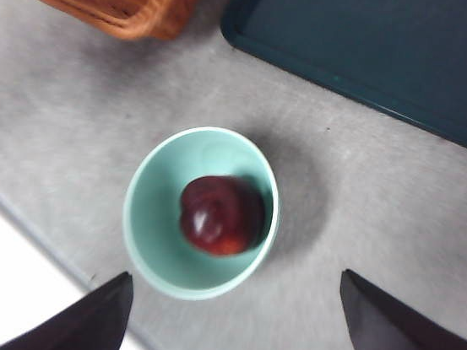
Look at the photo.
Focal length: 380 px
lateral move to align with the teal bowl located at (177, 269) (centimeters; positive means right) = -4.6
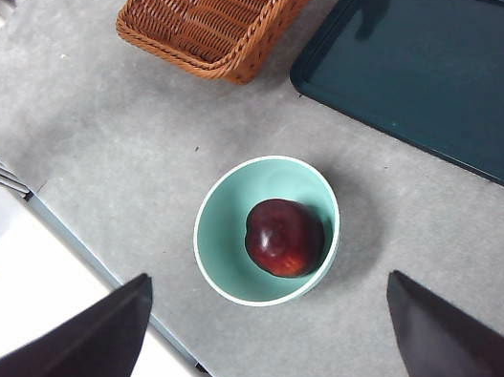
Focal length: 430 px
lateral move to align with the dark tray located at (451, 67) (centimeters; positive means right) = 15.9
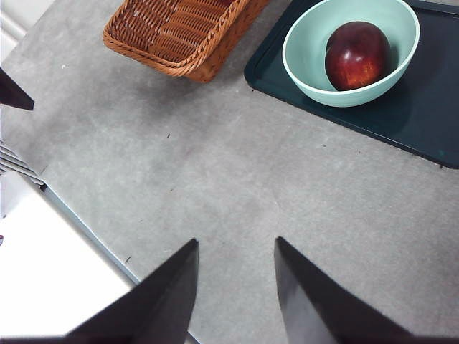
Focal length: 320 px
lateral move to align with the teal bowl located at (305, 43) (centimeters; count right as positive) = 7.2
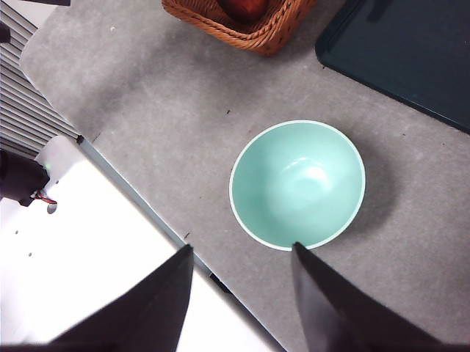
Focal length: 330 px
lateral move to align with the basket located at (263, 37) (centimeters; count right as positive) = 2.3
